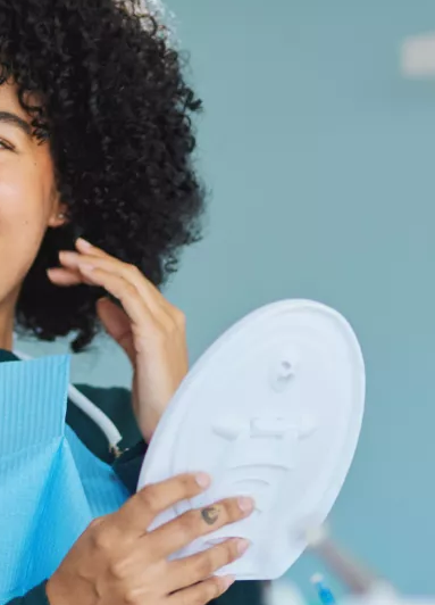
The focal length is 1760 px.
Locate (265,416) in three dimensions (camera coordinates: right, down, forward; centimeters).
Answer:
(3, 7, 104)

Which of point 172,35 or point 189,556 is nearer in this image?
point 189,556

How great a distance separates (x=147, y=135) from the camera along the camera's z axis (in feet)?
5.19

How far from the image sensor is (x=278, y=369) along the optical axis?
1.01 m

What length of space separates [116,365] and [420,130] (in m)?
0.82

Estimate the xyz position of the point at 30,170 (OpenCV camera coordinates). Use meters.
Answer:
(-0.16, -0.11, 1.46)

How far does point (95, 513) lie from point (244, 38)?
2046 millimetres

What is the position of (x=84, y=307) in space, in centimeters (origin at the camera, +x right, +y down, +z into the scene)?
(-13, 0, 167)

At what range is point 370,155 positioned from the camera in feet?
10.0

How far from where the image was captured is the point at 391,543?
3026 mm

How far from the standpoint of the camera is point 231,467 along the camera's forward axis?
106cm

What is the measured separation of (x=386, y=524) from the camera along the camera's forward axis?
9.94 feet

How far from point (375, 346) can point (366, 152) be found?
34cm

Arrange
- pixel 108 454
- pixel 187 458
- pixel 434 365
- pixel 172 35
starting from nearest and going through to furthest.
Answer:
pixel 187 458, pixel 108 454, pixel 172 35, pixel 434 365

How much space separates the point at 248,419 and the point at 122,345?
0.49 m

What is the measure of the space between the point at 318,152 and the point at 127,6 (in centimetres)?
154

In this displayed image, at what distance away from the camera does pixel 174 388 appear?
1.44m

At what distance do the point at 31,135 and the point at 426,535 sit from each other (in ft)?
5.50

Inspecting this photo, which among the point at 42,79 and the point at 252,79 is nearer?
the point at 42,79

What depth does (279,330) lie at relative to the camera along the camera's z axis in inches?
39.3

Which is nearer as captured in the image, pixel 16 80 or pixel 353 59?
pixel 16 80

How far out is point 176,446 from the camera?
1042 millimetres

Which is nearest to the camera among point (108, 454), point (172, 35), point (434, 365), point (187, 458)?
point (187, 458)
